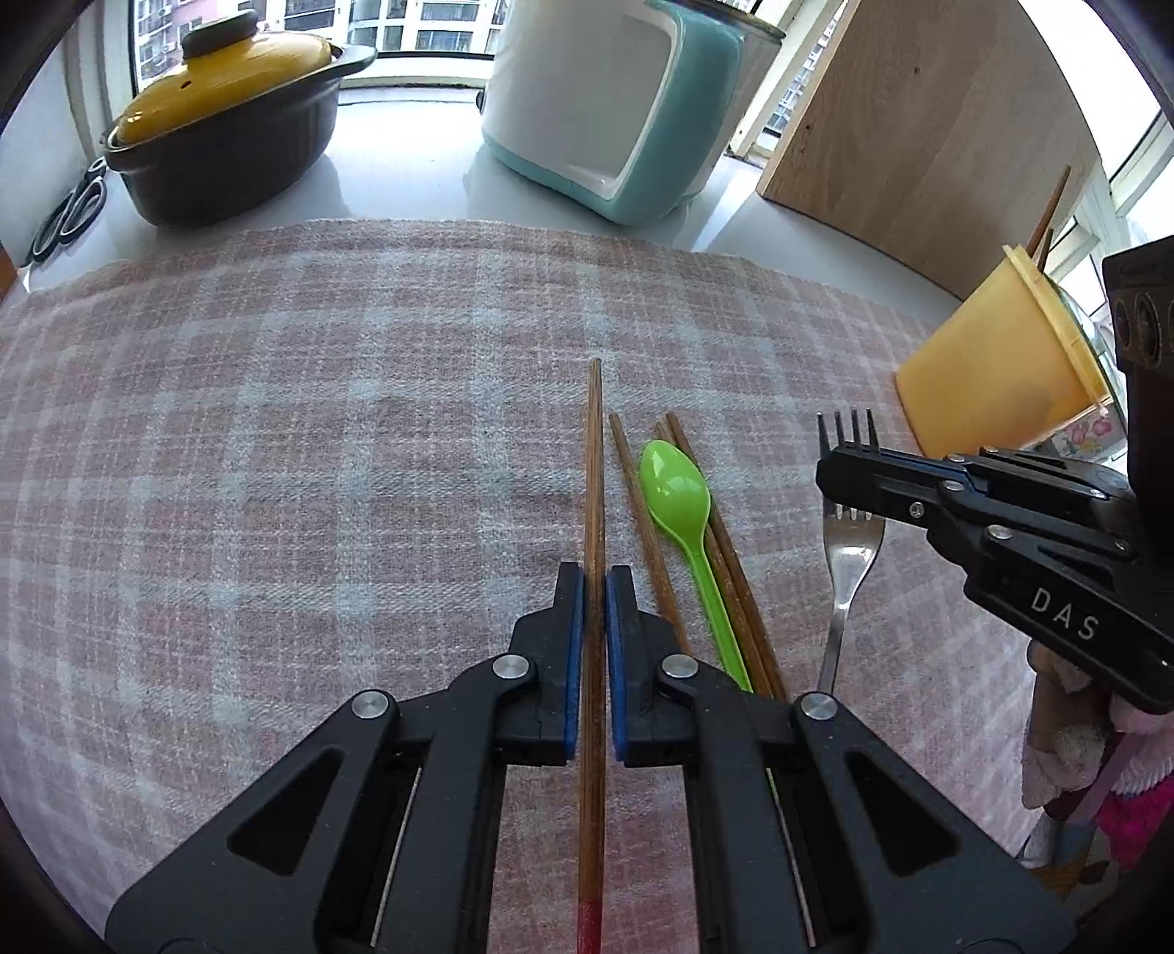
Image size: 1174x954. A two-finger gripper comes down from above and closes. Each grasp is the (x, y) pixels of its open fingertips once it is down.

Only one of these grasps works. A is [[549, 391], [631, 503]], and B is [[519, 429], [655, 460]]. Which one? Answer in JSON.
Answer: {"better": "B", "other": "slips"}

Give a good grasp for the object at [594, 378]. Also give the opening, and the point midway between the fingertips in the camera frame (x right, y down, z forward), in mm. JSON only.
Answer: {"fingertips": [[556, 431], [625, 448]], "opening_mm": 27, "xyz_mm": [1, -9, 169]}

